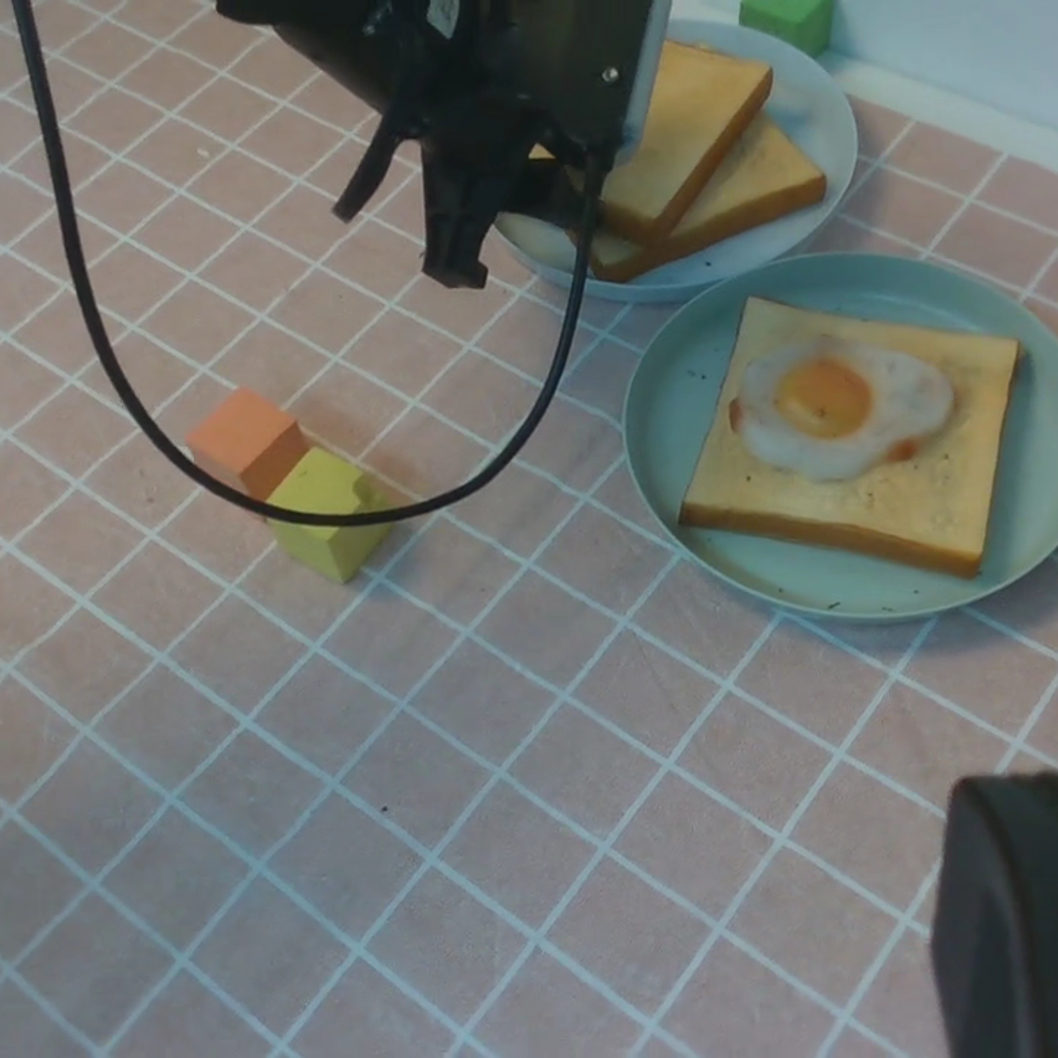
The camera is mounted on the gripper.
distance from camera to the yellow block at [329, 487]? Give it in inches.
roughly 21.2 in
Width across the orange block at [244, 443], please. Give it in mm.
roughly 41 mm
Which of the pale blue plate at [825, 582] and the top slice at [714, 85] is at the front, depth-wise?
the pale blue plate
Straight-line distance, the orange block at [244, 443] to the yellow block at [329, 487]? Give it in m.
roughly 0.045 m
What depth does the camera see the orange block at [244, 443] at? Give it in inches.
roughly 21.8 in
